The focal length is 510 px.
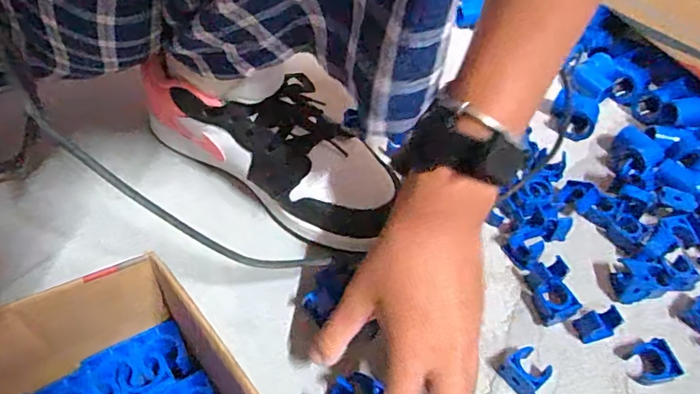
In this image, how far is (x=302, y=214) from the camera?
38.9cm

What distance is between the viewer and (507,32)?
261 millimetres

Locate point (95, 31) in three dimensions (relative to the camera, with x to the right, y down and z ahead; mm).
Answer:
(-148, -96, 294)

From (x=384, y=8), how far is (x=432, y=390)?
0.664 ft

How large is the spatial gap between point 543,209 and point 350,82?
0.750ft

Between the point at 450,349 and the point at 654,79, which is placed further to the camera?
the point at 654,79

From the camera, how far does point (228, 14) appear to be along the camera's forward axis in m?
0.24

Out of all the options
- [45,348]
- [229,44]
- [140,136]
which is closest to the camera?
[45,348]

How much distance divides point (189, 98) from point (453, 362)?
9.88 inches

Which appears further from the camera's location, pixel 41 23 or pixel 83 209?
pixel 83 209

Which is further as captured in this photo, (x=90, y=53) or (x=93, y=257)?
(x=93, y=257)

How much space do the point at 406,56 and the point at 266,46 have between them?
9.8 cm

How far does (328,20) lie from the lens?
27.8cm

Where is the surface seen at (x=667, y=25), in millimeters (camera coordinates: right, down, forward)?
(320, -173, 510)

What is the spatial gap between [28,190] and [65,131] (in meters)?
0.06

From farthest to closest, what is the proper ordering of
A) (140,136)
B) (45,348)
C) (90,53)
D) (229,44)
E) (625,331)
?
(140,136) > (625,331) > (90,53) > (229,44) > (45,348)

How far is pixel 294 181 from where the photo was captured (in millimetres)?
379

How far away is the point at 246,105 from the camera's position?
1.197 ft

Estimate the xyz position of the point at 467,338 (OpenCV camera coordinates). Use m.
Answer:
(0.065, 0.079, 0.280)

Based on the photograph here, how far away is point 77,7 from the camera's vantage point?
0.892 ft

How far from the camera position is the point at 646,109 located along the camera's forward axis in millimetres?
521

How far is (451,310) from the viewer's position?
0.911 ft

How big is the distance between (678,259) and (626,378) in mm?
119
